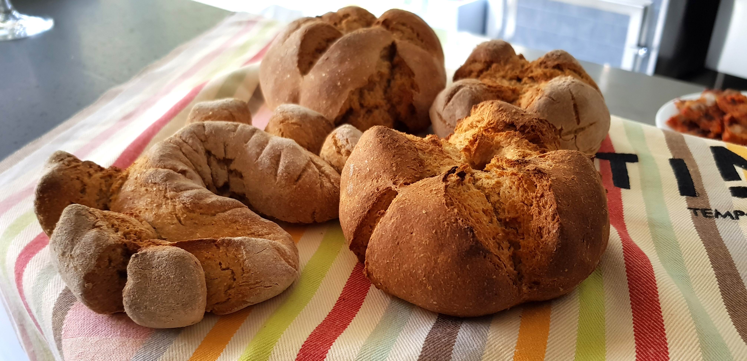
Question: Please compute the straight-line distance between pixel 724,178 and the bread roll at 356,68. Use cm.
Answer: 26.2

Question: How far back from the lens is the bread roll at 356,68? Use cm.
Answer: 52.2

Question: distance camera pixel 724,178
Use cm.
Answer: 49.4

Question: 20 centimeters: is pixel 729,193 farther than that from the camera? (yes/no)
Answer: yes

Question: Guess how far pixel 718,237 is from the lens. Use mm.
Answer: 437

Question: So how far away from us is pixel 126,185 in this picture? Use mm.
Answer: 423

